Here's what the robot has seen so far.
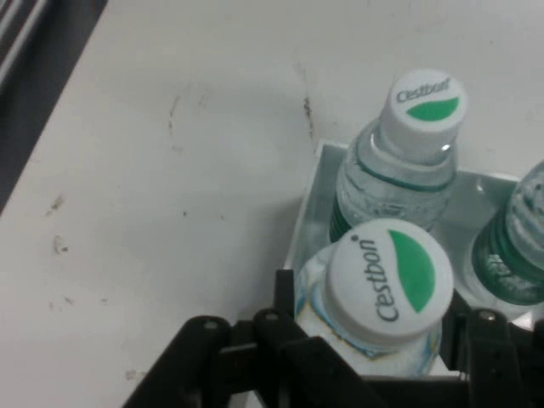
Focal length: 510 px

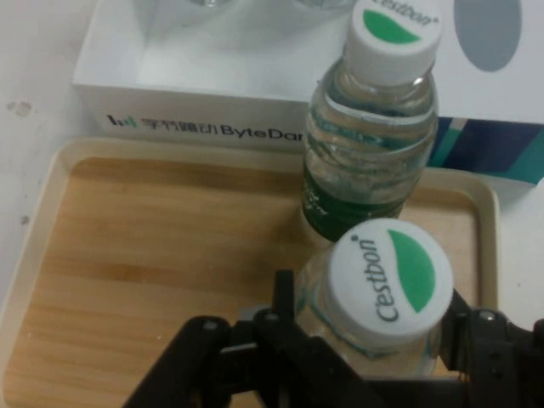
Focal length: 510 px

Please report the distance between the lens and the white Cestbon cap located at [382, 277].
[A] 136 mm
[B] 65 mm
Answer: A
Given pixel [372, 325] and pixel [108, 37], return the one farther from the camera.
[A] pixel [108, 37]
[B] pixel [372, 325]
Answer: A
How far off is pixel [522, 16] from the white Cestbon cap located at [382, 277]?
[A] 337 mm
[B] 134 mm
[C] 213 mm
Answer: A
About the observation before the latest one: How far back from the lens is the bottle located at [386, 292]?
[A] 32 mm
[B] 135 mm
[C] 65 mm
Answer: B
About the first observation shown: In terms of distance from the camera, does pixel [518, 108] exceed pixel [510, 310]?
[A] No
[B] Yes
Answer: B
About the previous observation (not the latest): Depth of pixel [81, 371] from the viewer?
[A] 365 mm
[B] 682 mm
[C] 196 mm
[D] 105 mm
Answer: A
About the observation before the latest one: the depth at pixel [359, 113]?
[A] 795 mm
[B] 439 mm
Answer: B
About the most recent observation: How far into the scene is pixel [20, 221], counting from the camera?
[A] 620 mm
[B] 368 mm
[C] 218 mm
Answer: B
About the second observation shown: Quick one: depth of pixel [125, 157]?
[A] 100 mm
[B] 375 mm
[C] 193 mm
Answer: B
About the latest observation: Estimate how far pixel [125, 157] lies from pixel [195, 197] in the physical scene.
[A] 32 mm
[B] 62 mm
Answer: B
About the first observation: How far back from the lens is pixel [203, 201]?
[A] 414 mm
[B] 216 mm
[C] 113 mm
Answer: A
